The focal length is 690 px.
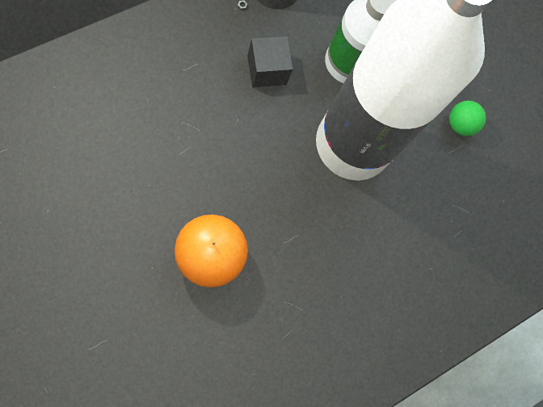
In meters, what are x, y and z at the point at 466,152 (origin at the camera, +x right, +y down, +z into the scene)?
(0.223, -0.059, 0.784)

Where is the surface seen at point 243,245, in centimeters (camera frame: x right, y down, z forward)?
(-2.7, 4.1, 66.2)

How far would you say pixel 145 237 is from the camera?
702mm

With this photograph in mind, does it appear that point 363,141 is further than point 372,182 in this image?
No

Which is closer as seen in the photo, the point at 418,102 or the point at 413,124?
the point at 418,102

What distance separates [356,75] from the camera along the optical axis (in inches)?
23.61

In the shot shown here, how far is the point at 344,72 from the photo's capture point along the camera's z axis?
0.760m

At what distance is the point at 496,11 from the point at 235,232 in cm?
44.6

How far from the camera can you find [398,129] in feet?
1.994

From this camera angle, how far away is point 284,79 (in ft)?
2.480

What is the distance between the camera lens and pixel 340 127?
2.192 ft

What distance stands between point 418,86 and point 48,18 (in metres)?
0.689

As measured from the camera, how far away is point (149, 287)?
0.690 m

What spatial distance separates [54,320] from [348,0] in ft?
1.600

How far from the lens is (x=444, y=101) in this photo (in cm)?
55.7

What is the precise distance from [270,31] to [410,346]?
0.383 meters

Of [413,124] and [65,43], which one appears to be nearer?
[413,124]
